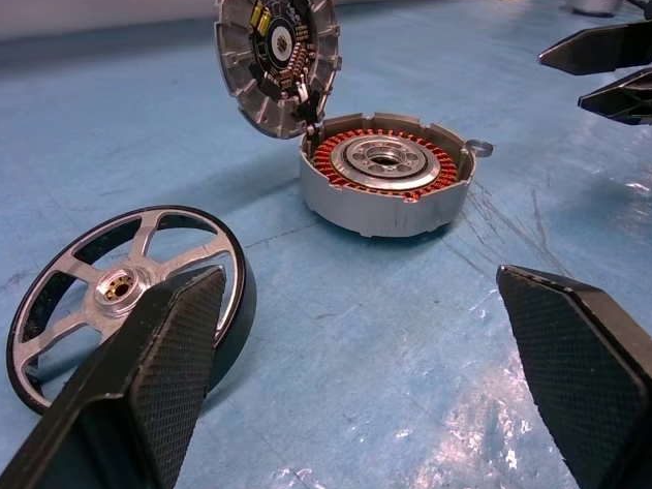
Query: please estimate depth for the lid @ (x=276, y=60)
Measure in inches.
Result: about 8.0 in
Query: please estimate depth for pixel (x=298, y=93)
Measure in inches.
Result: about 8.7 in
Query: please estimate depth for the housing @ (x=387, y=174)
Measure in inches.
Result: about 8.3 in
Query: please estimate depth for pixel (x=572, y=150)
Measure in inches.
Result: about 12.1 in
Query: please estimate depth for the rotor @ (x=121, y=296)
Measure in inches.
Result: about 5.6 in
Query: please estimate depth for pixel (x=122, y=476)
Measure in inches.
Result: about 2.4 in
